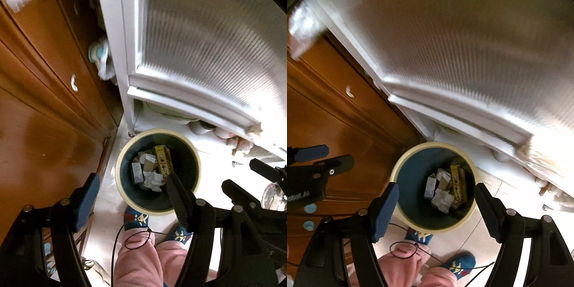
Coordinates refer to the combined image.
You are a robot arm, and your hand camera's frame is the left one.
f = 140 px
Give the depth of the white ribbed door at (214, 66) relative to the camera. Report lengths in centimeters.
about 11.8 cm
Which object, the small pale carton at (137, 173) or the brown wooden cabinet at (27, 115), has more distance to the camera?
the small pale carton
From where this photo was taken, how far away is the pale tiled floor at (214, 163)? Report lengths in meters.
about 0.611 m
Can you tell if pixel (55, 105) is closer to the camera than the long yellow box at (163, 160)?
yes
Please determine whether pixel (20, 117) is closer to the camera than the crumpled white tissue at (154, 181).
yes
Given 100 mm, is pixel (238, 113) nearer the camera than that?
no
